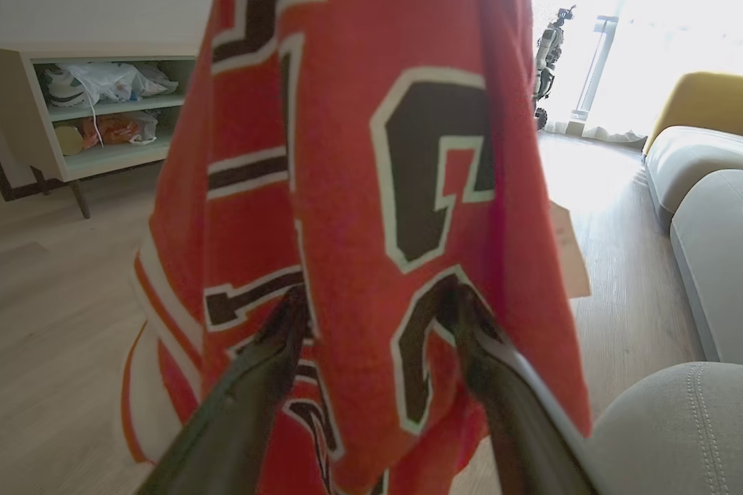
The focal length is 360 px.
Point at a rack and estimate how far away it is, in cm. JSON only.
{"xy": [11, 64], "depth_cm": 96.6}
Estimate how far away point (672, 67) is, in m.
2.91
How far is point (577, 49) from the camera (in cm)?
324.3
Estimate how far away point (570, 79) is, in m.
3.34
